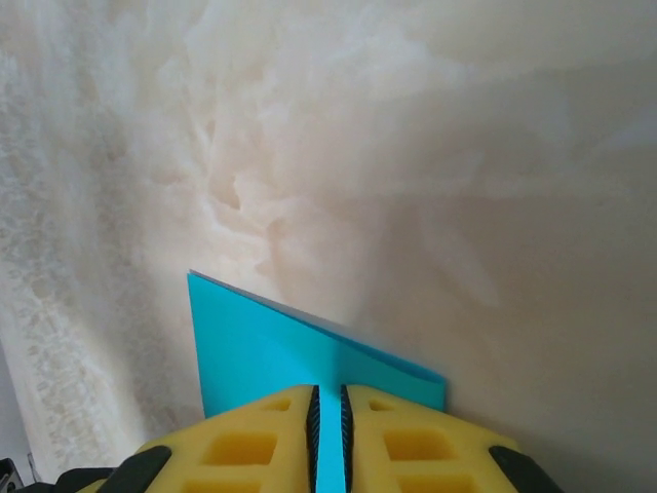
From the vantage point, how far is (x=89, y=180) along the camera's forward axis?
0.593 ft

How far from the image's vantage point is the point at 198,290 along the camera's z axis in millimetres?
133

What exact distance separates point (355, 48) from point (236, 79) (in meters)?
0.037

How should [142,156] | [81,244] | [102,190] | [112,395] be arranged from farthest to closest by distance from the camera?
[112,395] > [81,244] > [102,190] > [142,156]

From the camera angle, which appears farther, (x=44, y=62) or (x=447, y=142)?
(x=44, y=62)

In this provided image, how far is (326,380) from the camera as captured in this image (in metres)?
0.098

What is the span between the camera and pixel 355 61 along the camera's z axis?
75mm

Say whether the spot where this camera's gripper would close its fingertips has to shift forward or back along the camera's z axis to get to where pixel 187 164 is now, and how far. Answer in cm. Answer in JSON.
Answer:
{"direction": "forward", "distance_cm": 2.9}

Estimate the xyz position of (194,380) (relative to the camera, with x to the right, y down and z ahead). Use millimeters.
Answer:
(-51, 49, 152)

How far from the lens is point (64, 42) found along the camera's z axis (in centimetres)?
16.6

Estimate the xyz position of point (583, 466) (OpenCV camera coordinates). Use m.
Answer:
(0.040, 0.034, 0.063)

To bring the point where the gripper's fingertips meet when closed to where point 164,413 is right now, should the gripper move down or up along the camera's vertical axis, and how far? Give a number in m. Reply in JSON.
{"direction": "down", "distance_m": 0.038}

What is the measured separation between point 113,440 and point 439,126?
0.280 meters

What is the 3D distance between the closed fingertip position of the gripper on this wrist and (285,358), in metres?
0.020

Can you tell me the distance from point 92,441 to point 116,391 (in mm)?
108

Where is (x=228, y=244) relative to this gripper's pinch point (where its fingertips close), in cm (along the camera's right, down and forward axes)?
(-3.0, -3.7, 2.3)

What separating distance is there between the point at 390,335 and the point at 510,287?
2.8cm

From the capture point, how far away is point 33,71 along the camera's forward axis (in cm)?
20.0

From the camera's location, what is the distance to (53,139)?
0.202 meters

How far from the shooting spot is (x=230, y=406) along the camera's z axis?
137 millimetres

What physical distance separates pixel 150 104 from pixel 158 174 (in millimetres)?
22

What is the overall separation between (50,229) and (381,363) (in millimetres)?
242

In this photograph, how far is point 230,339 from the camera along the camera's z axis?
12.6 centimetres

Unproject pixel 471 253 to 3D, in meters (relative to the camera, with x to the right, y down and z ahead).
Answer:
(0.024, 0.000, 0.068)

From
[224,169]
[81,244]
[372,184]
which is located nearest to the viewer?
[372,184]

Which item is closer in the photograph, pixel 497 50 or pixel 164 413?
pixel 497 50

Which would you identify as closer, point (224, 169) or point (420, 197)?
point (420, 197)
